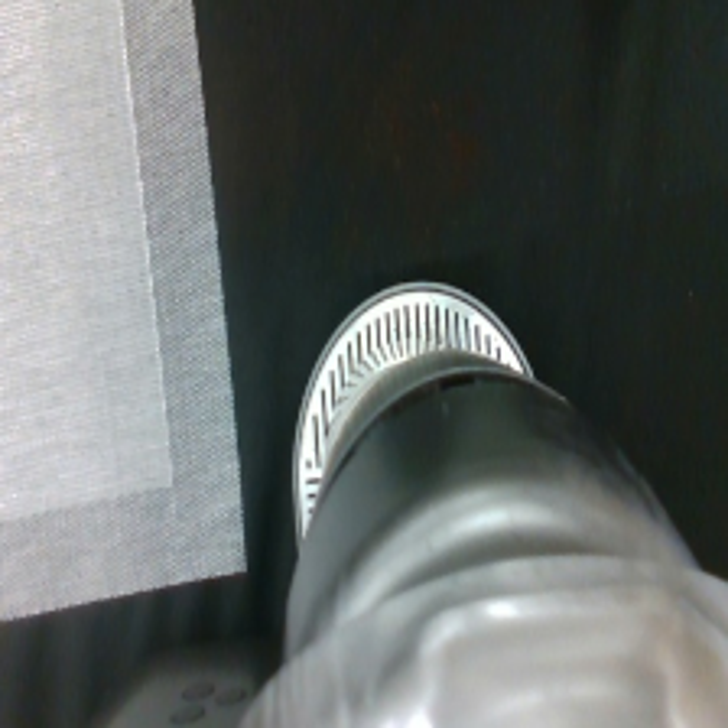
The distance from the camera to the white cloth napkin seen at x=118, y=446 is 48.8 cm.
